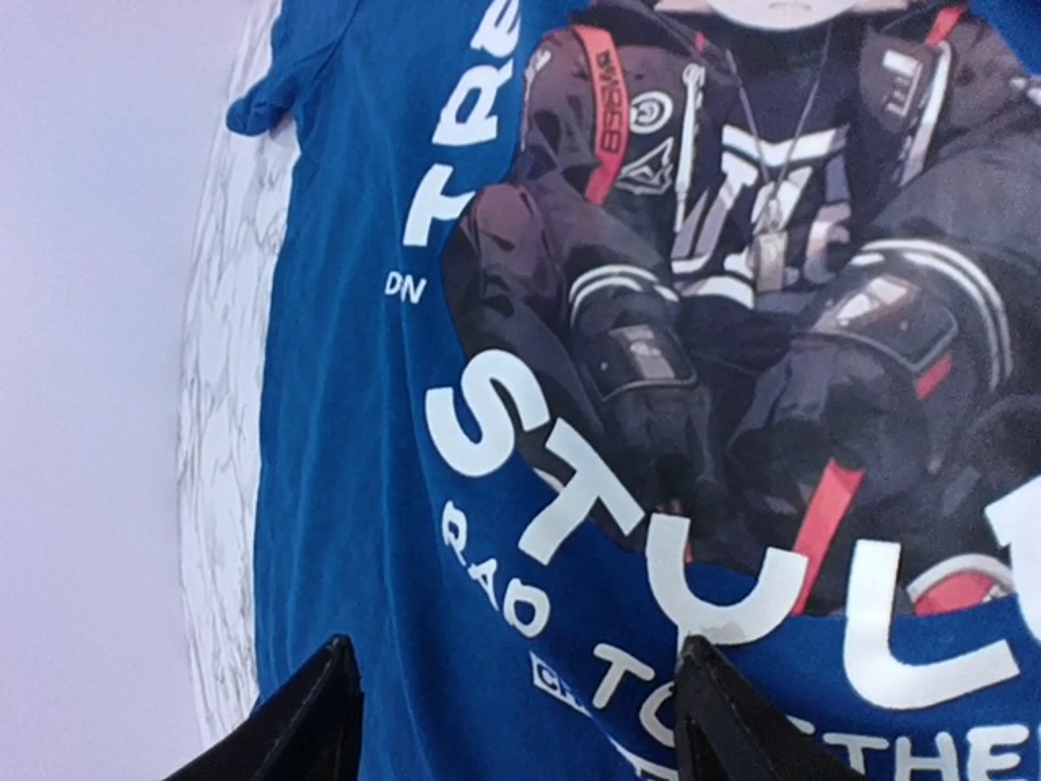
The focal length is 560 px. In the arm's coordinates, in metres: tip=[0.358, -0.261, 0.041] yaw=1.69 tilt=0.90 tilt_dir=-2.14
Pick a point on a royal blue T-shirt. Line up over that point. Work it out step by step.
Royal blue T-shirt: pixel (786, 459)
Where the gripper would land: (577, 641)
Offset right in the image ≈ 0.041 m
Offset up in the image ≈ 0.038 m
Image right, in the arm's axes = (cos(yaw), sin(yaw)) = (cos(1.69), sin(1.69)) = (-0.119, 0.993)
Image up, in the arm's axes = (-sin(yaw), cos(yaw)) = (-0.993, -0.119)
Move = offset right × image right + offset up × image up = 0.041 × (-0.119, 0.993) + 0.038 × (-0.993, -0.119) = (-0.043, 0.036) m
New position = tip + move = (0.358, -0.261) + (-0.043, 0.036) = (0.315, -0.225) m
Distance to move = √((-0.043)² + 0.036²) = 0.056 m
Already lined up (within 0.02 m)? 0.056 ≥ 0.02, so no
